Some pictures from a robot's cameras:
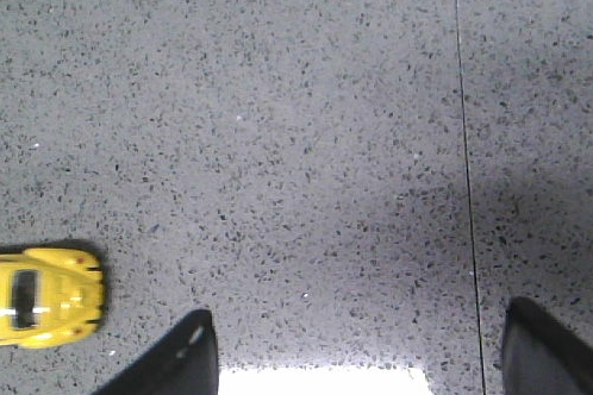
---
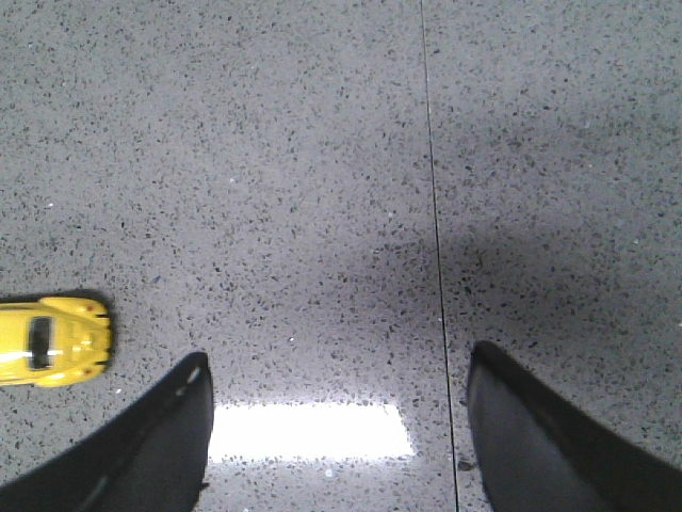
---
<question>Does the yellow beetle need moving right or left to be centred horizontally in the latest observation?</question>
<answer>Right</answer>
